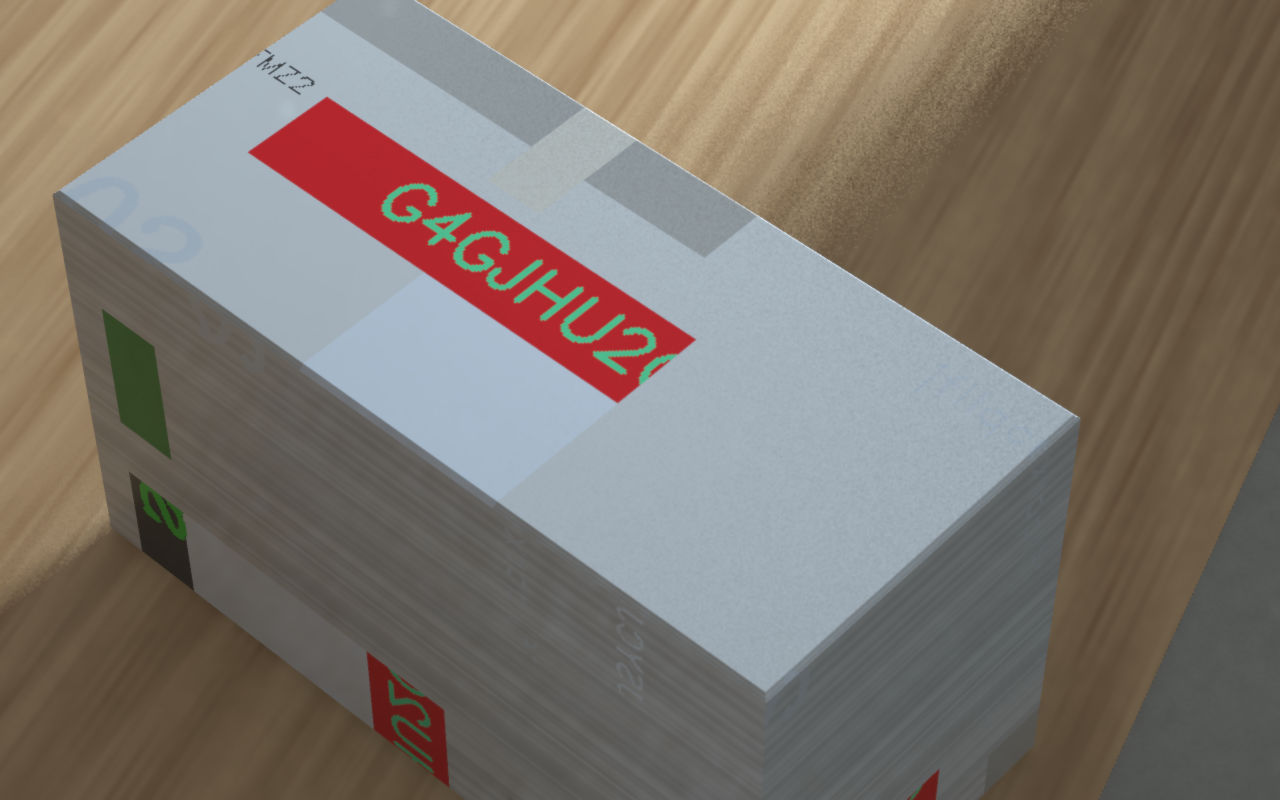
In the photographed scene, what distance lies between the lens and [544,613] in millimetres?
448

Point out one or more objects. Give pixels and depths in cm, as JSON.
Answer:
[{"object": "box", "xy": [556, 440], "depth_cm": 44.8}]

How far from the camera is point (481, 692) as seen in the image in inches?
18.68

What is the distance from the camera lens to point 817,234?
0.58 m

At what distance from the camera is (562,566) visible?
0.44m

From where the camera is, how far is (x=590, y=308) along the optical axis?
46.4 centimetres

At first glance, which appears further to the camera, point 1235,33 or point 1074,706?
point 1235,33

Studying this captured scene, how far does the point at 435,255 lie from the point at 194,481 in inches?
2.27

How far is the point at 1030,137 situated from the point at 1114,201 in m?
0.02

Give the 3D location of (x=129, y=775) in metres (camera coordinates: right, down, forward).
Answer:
(-0.075, 0.055, 0.503)

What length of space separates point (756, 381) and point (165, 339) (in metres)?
0.09

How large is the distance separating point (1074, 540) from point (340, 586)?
4.70 inches

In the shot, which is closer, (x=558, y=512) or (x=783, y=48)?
(x=558, y=512)

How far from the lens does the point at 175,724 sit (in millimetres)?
509

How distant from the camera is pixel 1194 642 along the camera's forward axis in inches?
20.47

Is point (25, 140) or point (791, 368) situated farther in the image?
point (25, 140)

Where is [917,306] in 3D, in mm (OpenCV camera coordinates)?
(46, -15, 567)

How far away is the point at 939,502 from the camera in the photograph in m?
0.44
